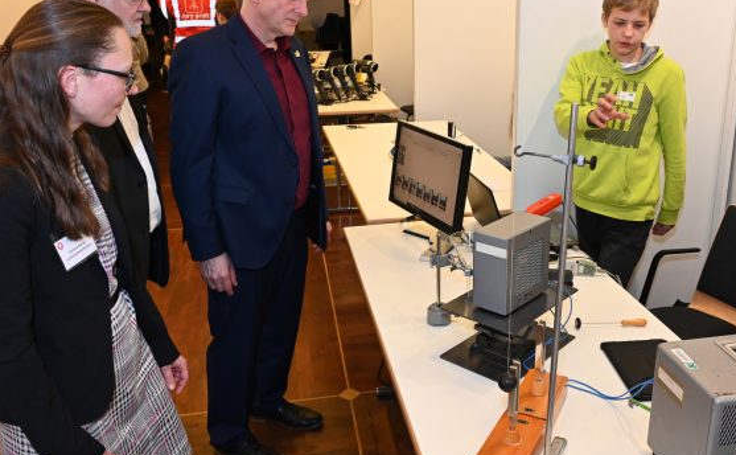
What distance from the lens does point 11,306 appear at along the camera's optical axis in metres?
1.31

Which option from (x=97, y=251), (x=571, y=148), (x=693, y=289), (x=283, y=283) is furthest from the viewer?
(x=693, y=289)

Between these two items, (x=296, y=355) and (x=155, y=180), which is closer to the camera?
(x=155, y=180)

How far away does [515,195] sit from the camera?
2849 millimetres

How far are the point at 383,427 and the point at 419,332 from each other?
3.29 feet

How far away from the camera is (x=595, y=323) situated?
1977 mm

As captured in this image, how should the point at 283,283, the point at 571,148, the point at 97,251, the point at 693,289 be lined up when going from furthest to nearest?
the point at 693,289, the point at 283,283, the point at 97,251, the point at 571,148

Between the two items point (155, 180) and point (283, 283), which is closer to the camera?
point (155, 180)

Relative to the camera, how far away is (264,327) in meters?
2.64

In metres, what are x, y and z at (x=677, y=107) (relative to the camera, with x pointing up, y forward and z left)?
(0.42, 2.40, -1.10)

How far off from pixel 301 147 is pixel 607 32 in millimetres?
1238

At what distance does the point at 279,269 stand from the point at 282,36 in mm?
792

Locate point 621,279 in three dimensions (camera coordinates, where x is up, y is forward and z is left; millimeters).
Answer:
(-201, 2629, -972)

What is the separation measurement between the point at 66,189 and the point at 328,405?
6.08 ft

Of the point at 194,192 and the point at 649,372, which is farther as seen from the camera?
the point at 194,192

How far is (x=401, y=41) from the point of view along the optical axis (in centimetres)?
649

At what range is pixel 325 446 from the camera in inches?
107

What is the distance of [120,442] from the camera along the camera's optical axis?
165 cm

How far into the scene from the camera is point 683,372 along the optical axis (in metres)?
1.26

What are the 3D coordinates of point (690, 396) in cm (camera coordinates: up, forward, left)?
(-31, 124, -59)

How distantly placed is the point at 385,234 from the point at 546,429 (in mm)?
1441

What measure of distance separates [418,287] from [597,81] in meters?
1.01

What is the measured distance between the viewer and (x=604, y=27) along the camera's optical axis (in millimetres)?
2453
